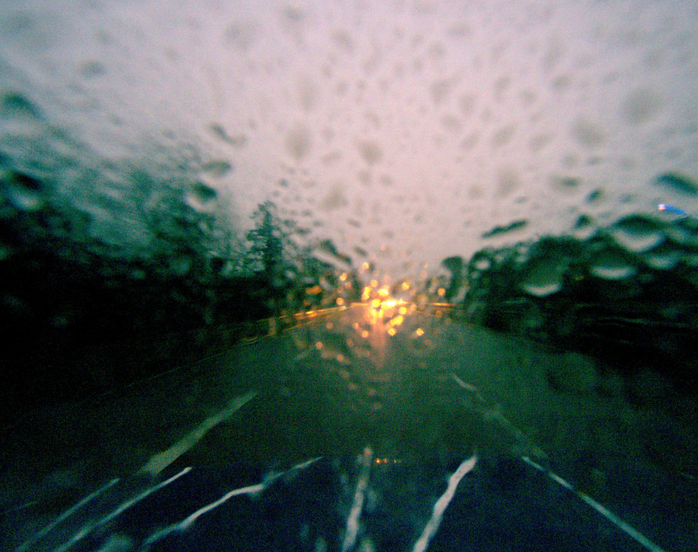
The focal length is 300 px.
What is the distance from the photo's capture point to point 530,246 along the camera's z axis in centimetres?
6312

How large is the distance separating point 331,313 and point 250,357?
3294 centimetres

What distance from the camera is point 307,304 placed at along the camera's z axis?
53.4 m

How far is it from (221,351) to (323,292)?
190 ft

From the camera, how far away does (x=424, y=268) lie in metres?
3.57

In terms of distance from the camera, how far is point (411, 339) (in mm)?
12324

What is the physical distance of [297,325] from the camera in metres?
24.6

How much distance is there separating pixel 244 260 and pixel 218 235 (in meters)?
22.1

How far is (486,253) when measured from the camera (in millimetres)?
69604

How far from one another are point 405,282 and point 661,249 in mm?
70405

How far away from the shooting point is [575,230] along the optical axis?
60380 millimetres

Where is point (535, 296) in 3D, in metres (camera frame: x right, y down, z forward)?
(34.86, 3.78, 54.52)

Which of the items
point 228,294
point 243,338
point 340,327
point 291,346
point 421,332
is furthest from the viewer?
point 228,294

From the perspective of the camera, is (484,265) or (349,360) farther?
(484,265)

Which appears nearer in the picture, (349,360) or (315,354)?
(349,360)

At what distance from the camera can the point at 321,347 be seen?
444 inches

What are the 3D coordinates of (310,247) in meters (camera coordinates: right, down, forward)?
(-8.30, -6.00, 67.71)

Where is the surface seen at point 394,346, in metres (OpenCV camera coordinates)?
(1.62, 2.54, 10.60)

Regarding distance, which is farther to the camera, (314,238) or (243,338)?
(314,238)

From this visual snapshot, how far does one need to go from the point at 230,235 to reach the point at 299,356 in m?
16.0

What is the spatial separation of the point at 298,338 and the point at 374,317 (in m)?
11.9

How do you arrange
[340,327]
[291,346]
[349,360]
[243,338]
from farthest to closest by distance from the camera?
1. [340,327]
2. [243,338]
3. [291,346]
4. [349,360]

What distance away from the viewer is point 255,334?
16696 mm
